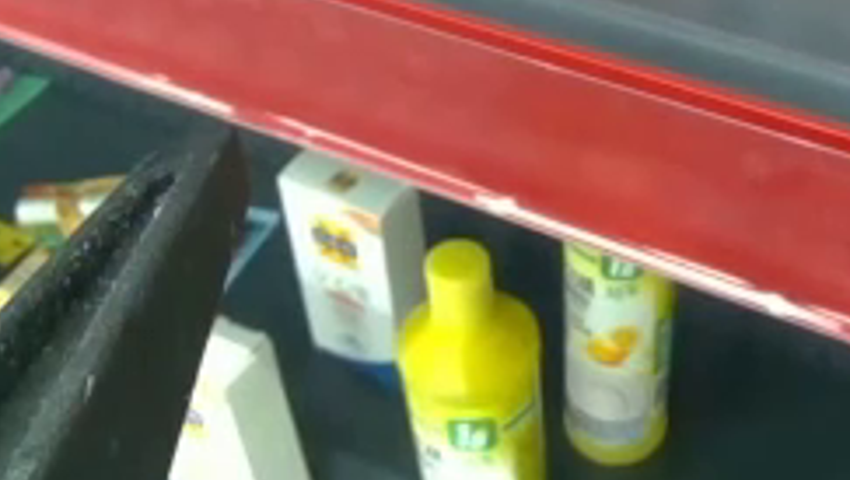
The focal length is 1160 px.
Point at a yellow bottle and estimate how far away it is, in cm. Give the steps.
Pixel: (473, 331)
Edge pixels: (419, 438), (545, 429)
Size in pixels = sqrt((545 - 419)^2 + (438 - 429)^2) = 126 px
Real size: about 5.4 cm
Distance = focal length * real size / size in pixels = 1160 * 5.4 / 126 = 49.7 cm
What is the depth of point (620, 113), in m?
0.238
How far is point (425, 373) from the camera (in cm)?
46.9
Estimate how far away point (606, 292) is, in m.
0.563
